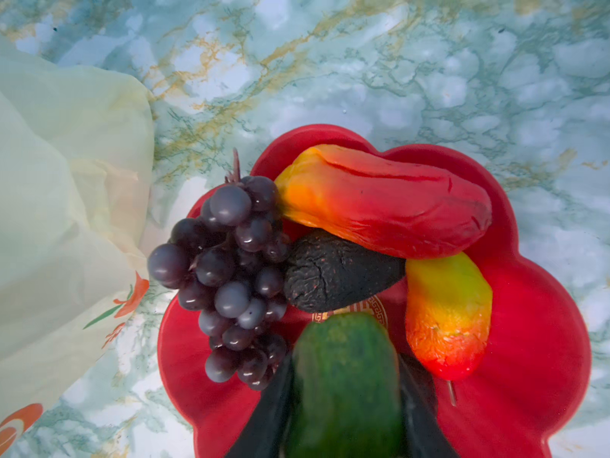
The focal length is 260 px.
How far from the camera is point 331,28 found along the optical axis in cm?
20.1

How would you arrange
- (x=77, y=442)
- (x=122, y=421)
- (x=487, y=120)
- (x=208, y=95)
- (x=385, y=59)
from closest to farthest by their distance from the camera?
(x=487, y=120)
(x=385, y=59)
(x=208, y=95)
(x=122, y=421)
(x=77, y=442)

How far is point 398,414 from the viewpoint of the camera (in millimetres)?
67

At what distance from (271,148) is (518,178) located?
0.17 meters

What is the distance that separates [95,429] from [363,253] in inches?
13.16

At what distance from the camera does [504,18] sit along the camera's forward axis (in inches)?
6.23

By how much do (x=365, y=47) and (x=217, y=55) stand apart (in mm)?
135

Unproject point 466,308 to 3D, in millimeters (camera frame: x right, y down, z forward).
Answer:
(83, 38, 123)

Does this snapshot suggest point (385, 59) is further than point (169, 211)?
No

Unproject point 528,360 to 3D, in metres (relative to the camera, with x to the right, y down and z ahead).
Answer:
(0.124, 0.069, 0.129)

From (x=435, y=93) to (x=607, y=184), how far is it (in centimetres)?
12.3

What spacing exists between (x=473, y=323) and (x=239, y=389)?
0.17 meters

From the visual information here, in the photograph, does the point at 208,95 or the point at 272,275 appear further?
the point at 208,95

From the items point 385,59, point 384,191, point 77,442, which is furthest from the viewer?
point 77,442

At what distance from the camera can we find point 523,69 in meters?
0.15

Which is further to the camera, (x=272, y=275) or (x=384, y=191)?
(x=272, y=275)

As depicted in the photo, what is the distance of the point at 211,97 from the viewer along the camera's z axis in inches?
9.49

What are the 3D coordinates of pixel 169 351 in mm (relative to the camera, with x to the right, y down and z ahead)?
(-94, 81, 197)

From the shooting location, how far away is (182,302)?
0.14 meters

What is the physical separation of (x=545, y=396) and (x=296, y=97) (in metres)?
0.24

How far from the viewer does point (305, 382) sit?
72 mm

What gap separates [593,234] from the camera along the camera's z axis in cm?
14.3

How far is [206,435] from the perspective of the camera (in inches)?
7.46
